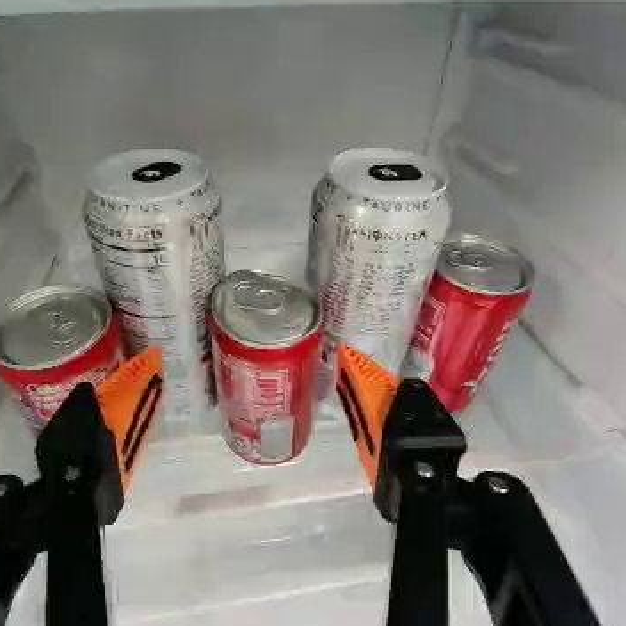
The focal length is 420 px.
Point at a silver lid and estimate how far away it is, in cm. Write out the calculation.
Pixel: (265, 308)
Edges: (212, 309), (317, 309)
Size in the image = 317 - 212 = 105 px
True size ≈ 5.0 cm
Distance = focal length × true size / size in the image = 420 × 5.0 / 105 = 20.0 cm
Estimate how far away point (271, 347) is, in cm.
18.7
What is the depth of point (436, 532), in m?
0.105
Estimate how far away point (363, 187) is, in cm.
18.7
